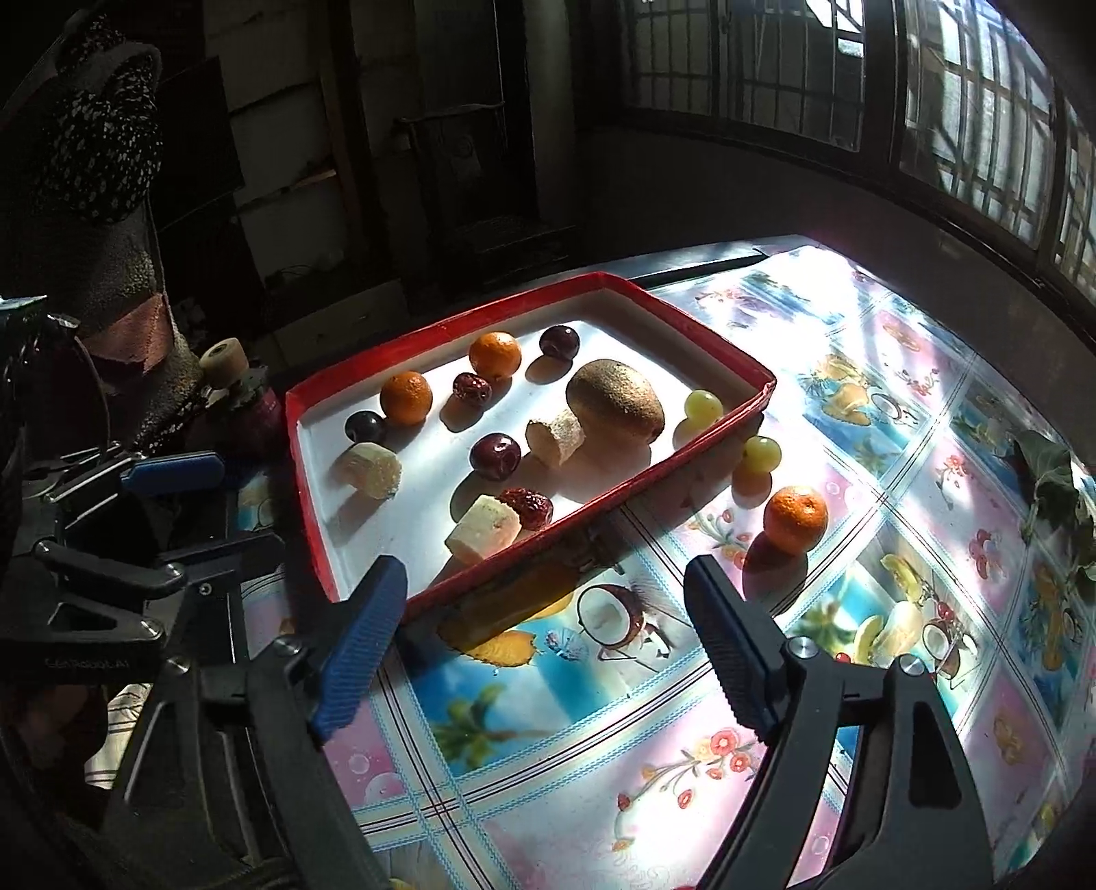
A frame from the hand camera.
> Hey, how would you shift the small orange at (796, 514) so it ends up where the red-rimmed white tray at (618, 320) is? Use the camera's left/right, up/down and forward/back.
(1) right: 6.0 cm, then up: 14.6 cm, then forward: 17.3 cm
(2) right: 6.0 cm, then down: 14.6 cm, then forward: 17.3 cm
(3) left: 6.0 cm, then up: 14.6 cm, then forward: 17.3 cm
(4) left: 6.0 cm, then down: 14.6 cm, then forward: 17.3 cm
(3) left: 6.0 cm, then up: 14.6 cm, then forward: 17.3 cm
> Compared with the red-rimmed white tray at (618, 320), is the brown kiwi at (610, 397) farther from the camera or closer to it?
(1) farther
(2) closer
(2) closer
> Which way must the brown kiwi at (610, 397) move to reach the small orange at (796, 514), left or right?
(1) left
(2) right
(2) right
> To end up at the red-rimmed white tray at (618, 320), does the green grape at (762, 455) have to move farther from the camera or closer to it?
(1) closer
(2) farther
(2) farther
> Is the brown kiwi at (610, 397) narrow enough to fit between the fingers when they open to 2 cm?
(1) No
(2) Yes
(1) No
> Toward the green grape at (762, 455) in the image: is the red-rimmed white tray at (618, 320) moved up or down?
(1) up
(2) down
(2) down
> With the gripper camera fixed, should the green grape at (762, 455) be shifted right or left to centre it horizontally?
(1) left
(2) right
(1) left
